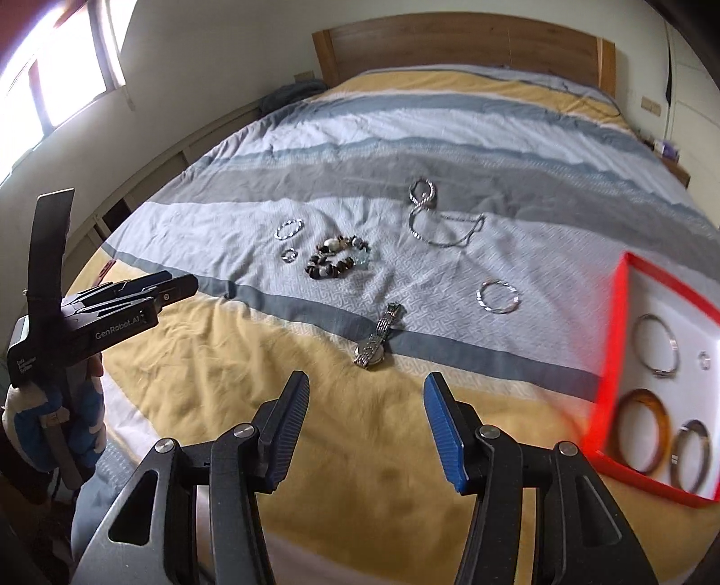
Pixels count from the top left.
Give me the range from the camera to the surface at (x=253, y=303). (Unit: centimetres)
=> 27.3 cm
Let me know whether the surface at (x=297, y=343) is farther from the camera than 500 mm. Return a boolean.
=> False
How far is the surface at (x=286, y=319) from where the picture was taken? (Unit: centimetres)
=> 25.1 cm
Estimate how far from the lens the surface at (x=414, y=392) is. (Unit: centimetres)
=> 18.9 cm
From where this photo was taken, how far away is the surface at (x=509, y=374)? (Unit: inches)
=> 7.2 in
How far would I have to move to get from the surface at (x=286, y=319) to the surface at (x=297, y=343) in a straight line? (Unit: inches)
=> 1.3 in
